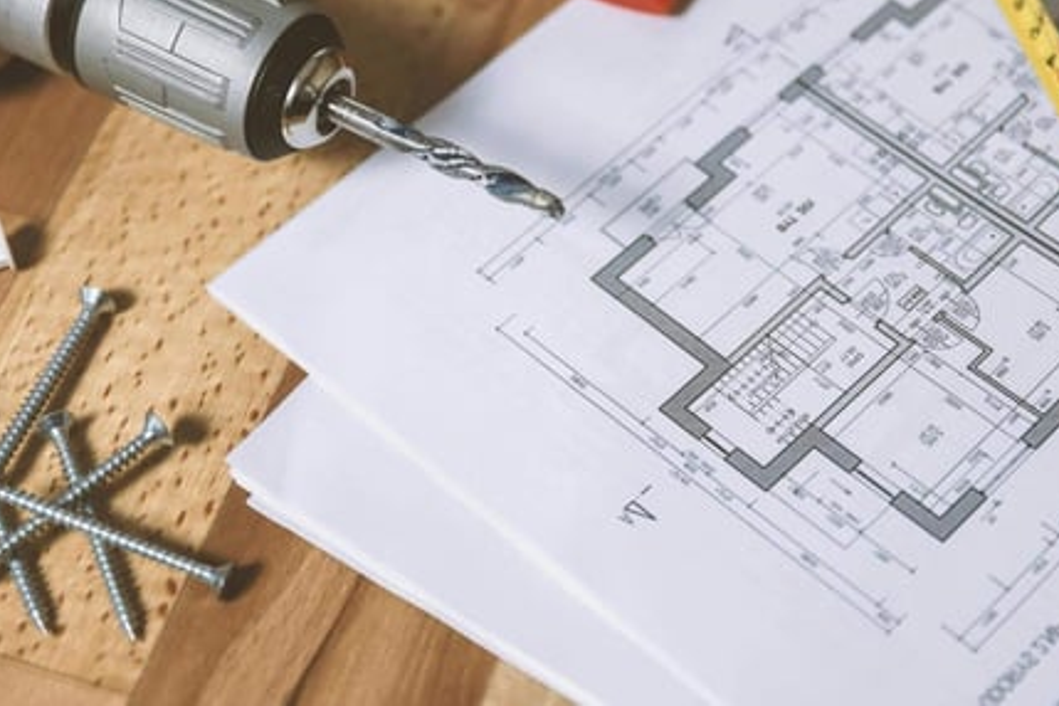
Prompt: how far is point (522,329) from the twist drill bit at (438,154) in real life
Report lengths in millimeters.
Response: about 46 mm

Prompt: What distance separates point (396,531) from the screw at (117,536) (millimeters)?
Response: about 63 mm

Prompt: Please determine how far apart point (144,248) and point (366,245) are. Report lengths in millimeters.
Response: about 56 mm

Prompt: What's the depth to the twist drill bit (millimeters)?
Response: about 562 mm

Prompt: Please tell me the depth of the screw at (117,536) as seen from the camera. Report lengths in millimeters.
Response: about 538 mm

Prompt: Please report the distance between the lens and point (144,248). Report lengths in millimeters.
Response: about 586 mm

